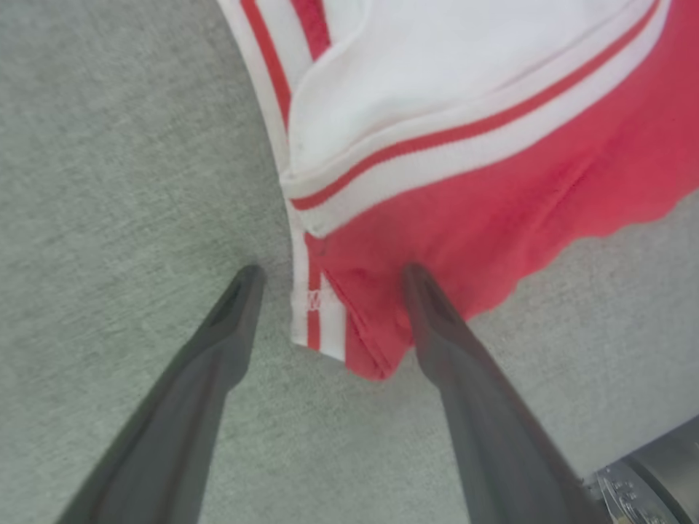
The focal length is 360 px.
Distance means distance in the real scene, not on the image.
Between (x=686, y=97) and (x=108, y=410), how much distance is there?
197 millimetres

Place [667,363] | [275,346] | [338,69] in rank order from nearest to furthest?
1. [338,69]
2. [275,346]
3. [667,363]

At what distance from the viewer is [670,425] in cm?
15.2

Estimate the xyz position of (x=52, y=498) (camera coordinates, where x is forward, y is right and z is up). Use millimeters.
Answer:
(115, -100, -80)

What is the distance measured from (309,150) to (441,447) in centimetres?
11.9

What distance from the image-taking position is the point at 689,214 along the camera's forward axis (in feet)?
0.383

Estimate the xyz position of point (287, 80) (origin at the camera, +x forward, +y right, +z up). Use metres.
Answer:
(0.086, -0.015, 0.045)

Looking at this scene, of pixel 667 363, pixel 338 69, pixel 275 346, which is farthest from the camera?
pixel 667 363

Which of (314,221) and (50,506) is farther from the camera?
(50,506)

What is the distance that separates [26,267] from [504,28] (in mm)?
140

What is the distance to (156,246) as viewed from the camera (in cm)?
9.6

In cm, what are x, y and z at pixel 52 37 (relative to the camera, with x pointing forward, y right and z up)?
(8.1, -7.3, 5.5)

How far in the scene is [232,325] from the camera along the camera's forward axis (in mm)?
81

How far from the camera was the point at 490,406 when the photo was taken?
0.065 metres

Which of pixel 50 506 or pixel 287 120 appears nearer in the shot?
pixel 287 120

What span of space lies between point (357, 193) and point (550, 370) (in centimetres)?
10.2

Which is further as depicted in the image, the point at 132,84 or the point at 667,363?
the point at 667,363

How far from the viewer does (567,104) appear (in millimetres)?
91

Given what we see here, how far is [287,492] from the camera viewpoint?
0.421 feet

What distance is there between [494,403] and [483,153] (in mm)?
62

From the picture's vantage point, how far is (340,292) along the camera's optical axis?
101 millimetres

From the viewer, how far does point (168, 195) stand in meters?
0.092

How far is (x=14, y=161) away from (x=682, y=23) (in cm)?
18.4
